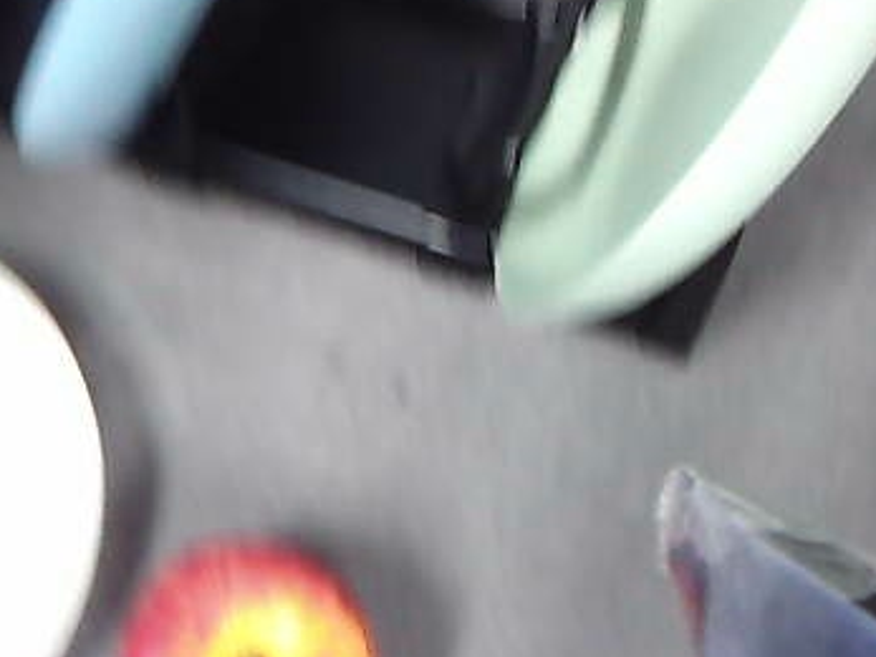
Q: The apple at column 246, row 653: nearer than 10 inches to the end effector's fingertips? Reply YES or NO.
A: YES
